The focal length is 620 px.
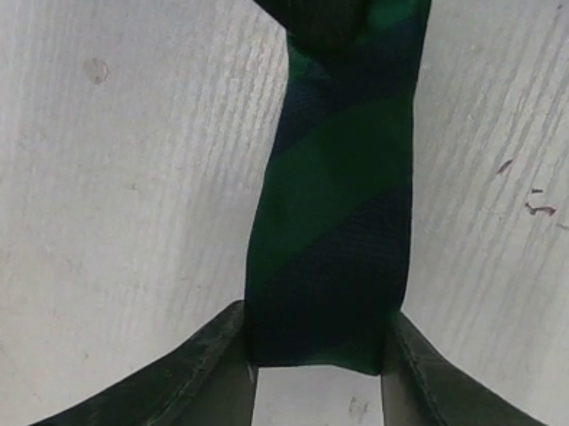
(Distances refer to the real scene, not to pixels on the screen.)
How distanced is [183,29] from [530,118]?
98 mm

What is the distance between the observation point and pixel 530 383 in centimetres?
18.3

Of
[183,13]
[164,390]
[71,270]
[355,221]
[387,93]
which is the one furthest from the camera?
[71,270]

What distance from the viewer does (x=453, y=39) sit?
165 mm

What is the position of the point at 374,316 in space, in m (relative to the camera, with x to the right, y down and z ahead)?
(0.019, 0.022, 0.128)

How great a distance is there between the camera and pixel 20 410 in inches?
8.22

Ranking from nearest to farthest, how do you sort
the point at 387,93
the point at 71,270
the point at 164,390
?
the point at 164,390 < the point at 387,93 < the point at 71,270

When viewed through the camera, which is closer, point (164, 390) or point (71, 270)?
point (164, 390)

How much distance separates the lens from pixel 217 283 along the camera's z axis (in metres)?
0.189

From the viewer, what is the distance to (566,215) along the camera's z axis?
0.560ft

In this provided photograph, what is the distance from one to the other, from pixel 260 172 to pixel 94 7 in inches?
2.48

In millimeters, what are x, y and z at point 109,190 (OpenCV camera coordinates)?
(-50, -6, 187)

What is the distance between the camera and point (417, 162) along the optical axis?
6.82 inches

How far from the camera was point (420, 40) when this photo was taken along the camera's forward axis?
6.44 inches

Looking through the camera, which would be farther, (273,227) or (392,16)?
(392,16)

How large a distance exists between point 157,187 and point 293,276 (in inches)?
2.92

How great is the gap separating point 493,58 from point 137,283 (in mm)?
122

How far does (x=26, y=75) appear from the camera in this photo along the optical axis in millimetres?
183

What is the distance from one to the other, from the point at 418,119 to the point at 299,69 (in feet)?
0.126

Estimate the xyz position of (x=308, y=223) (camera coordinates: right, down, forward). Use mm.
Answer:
(5, 2, 127)

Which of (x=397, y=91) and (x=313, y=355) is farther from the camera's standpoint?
(x=397, y=91)

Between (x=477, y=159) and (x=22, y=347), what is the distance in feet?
0.501

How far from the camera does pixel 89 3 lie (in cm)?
17.6
